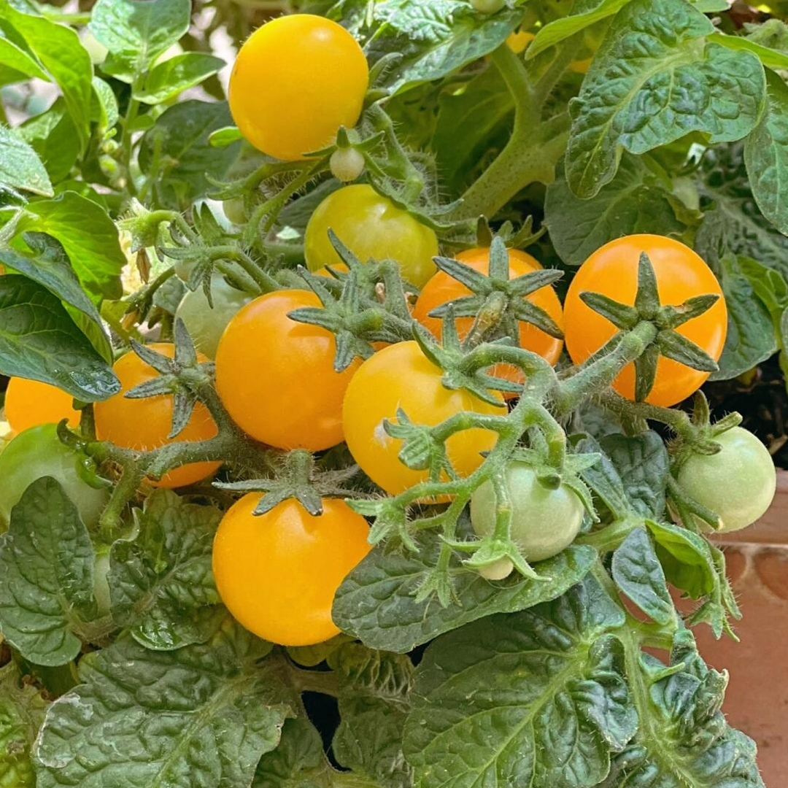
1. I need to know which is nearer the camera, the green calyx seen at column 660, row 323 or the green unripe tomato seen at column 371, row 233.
the green calyx
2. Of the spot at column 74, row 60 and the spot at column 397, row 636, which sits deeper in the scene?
the spot at column 74, row 60
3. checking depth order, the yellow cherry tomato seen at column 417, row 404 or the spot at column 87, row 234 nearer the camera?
the yellow cherry tomato seen at column 417, row 404
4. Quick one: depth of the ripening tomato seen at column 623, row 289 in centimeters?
21cm
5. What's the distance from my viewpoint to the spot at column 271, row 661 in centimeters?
22cm
